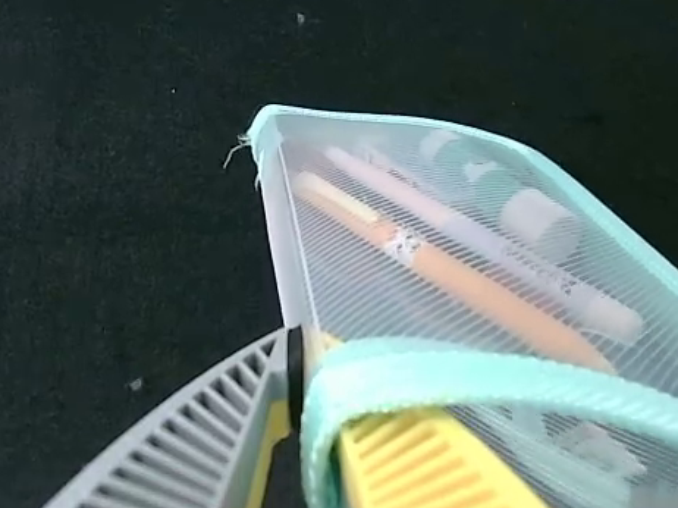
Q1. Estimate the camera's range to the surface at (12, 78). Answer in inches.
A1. It's roughly 12.0 inches from the lens.

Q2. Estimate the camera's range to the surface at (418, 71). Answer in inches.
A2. It's roughly 12.7 inches from the lens.

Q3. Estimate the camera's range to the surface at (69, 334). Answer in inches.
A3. It's roughly 10.6 inches from the lens.

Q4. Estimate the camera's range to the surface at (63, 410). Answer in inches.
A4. It's roughly 10.3 inches from the lens.

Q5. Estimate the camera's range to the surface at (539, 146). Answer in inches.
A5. It's roughly 12.4 inches from the lens.

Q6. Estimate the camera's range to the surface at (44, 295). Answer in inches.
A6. It's roughly 10.8 inches from the lens.

